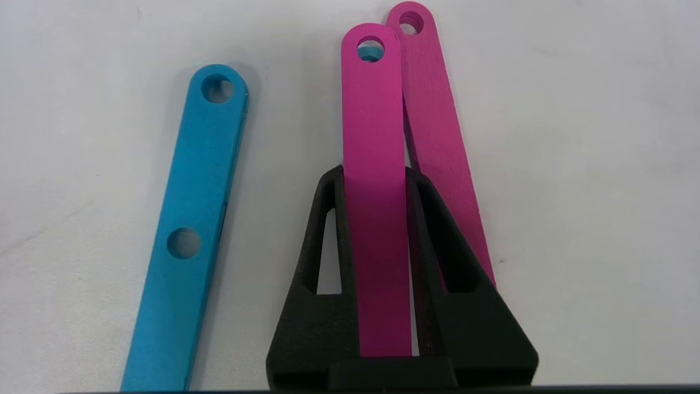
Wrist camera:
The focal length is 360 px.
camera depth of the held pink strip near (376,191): 11.0 cm
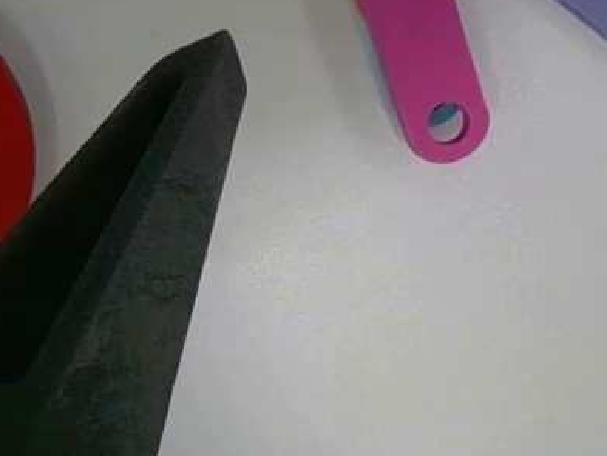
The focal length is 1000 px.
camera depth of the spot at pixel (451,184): 23.9 cm
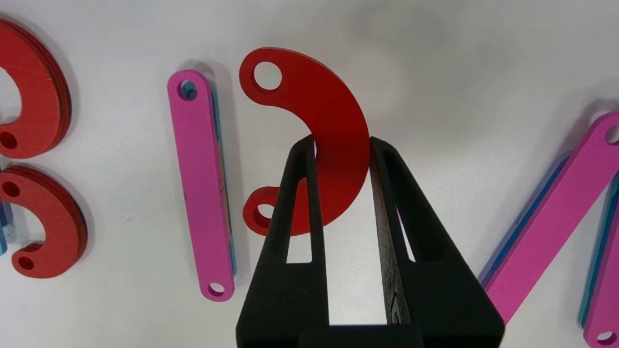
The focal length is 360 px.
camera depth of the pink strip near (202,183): 18.2 cm
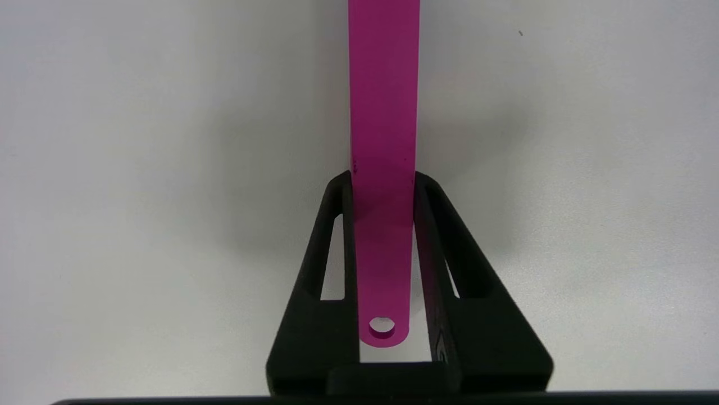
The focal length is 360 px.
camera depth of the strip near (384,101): 10.1 cm
